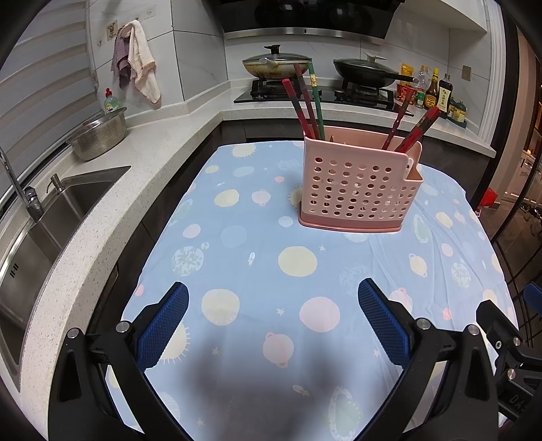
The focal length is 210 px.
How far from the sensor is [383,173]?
0.780 ft

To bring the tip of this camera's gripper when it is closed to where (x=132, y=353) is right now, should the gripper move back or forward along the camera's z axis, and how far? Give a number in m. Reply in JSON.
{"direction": "back", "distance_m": 0.082}

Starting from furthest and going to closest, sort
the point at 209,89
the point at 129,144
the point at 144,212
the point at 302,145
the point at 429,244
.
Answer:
the point at 209,89
the point at 129,144
the point at 302,145
the point at 144,212
the point at 429,244

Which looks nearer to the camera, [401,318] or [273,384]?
[401,318]

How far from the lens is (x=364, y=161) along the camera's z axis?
23.1 centimetres

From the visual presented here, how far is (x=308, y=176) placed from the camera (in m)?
0.270

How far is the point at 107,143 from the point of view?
0.514 m

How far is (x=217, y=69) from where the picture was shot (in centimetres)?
87.1

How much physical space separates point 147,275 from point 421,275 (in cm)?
41.1

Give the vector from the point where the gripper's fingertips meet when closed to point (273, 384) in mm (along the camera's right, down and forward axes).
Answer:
(3, 138, 38)

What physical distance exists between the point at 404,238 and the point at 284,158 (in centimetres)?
30.9

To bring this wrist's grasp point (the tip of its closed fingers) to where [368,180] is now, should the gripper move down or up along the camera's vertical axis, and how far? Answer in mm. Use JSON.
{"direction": "up", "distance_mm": 86}

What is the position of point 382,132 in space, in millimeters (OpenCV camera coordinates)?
(409, -322, 644)

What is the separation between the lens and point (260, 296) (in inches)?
9.73

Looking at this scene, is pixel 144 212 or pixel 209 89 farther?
pixel 209 89

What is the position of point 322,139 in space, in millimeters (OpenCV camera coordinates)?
(72, -113, 272)

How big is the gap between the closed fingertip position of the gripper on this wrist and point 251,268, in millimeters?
151

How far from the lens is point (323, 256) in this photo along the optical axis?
0.285 metres

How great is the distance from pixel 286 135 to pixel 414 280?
25.05 inches

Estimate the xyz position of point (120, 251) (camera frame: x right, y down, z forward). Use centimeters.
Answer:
(-24.4, 5.1, 26.9)

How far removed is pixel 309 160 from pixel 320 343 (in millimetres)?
219

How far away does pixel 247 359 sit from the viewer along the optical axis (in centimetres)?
19.0

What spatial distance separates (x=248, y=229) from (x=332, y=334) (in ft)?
0.648

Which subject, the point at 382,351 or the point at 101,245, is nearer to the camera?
the point at 382,351

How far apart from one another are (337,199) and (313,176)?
48 millimetres

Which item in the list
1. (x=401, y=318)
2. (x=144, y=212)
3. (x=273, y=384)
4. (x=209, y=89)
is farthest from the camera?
(x=209, y=89)

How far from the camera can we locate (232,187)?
15.83 inches
